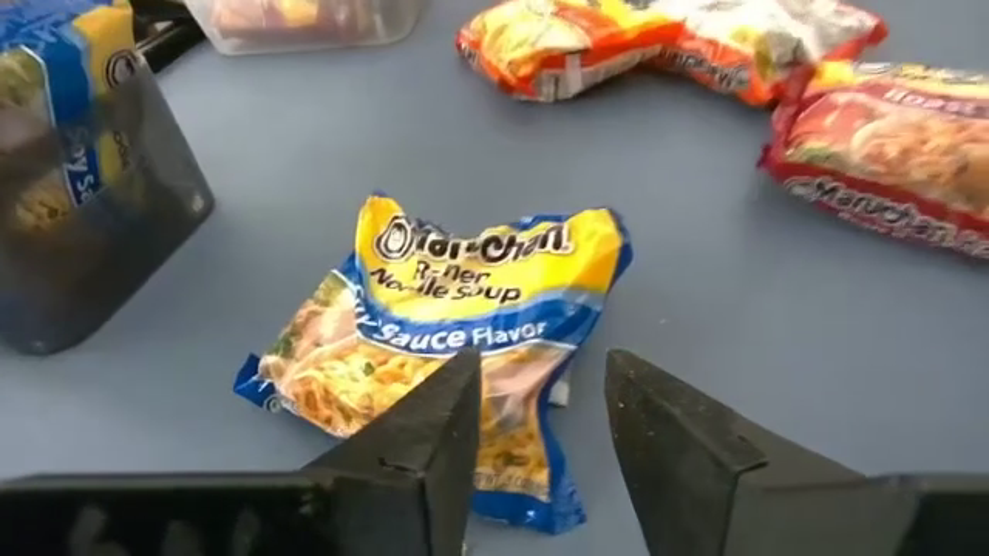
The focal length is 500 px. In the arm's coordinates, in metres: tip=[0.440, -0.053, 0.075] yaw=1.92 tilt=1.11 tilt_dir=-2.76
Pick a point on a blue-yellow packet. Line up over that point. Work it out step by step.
Blue-yellow packet: at (450, 331)
Going straight down, the gripper lands at: (546, 477)
Gap right in the image ≈ -0.029 m
Gap up in the image ≈ 0.043 m
Image right, in the arm's axes = (cos(yaw), sin(yaw)) = (cos(1.92), sin(1.92)) = (-0.342, 0.940)
Image up, in the arm's axes = (-sin(yaw), cos(yaw)) = (-0.940, -0.342)
Move = gap right × image right + gap up × image up = -0.029 × (-0.342, 0.940) + 0.043 × (-0.940, -0.342) = (-0.031, -0.042) m
Goal = tip + move = (0.440, -0.053) + (-0.031, -0.042) = (0.409, -0.095) m
Distance to move = √((-0.031)² + (-0.042)²) = 0.052 m
Lined up already (within 0.02 m)? 0.052 ≥ 0.02, so no
